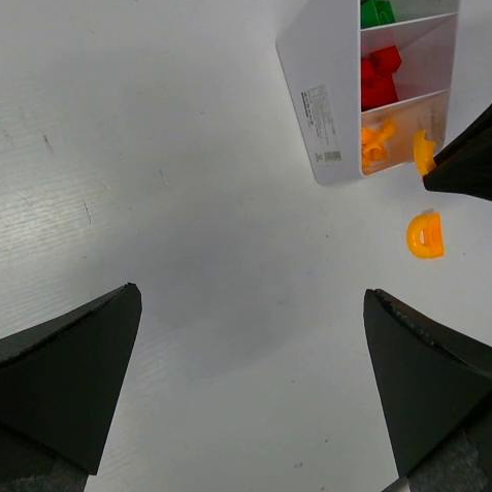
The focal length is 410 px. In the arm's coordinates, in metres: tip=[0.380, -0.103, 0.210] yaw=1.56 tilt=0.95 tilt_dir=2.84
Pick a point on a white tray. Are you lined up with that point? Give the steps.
White tray: pixel (322, 111)
Spot straight below the gripper: (170, 270)
Offset right in the image ≈ 0.117 m
Offset up in the image ≈ 0.133 m
Image right, in the arm's axes = (cos(yaw), sin(yaw)) = (cos(1.56), sin(1.56)) = (0.011, 1.000)
Image up, in the arm's axes = (-sin(yaw), cos(yaw)) = (-1.000, 0.011)
Move = offset right × image right + offset up × image up = 0.117 × (0.011, 1.000) + 0.133 × (-1.000, 0.011) = (-0.132, 0.118) m
Goal = tip + move = (0.380, -0.103) + (-0.132, 0.118) = (0.248, 0.015) m
Distance to move = √((-0.132)² + 0.118²) = 0.177 m
Lined up (within 0.02 m)? 0.177 ≥ 0.02, so no
